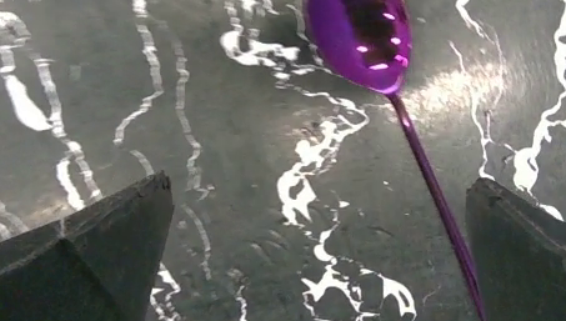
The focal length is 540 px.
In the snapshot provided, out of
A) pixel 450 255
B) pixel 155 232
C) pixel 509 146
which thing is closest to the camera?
pixel 155 232

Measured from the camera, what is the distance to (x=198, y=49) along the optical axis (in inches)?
9.15

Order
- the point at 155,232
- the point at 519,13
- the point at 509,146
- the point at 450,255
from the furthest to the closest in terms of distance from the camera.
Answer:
the point at 450,255, the point at 509,146, the point at 519,13, the point at 155,232

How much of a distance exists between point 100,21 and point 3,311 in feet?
0.57

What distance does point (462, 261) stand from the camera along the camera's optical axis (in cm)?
26.0

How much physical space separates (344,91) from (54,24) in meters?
0.12

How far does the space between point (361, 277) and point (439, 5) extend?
0.445 feet

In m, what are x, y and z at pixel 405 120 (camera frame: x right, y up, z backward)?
(0.054, 0.018, -0.235)

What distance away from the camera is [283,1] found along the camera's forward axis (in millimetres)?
220

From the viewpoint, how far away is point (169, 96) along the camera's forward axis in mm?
242

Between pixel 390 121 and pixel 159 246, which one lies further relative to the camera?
pixel 390 121

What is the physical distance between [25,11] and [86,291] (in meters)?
0.17

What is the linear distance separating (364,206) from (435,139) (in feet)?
0.15

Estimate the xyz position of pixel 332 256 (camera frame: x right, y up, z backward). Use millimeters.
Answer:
(25, -47, -266)

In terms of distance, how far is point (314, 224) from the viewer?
26.0 centimetres

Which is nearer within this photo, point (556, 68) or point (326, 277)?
point (556, 68)

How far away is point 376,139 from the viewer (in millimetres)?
240

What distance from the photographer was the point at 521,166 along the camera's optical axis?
0.780ft

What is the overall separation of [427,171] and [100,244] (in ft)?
0.55

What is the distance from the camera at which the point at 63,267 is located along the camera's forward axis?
9.8cm

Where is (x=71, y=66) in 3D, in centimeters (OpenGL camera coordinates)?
(-9.0, 4.1, -24.1)

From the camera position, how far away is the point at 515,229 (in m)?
0.10

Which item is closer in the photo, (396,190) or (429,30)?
(429,30)
